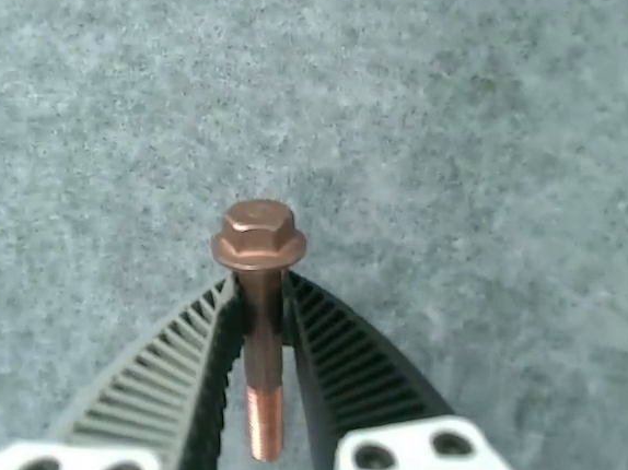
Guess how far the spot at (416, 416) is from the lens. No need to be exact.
0.08m, roughly.
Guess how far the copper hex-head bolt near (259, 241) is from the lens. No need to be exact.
0.11m, roughly.
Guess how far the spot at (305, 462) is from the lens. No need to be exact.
0.17m, roughly.
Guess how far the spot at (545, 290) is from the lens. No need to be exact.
0.18m, roughly.
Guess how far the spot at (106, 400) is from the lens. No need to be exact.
0.09m, roughly.
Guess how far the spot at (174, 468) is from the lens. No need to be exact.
0.07m, roughly.
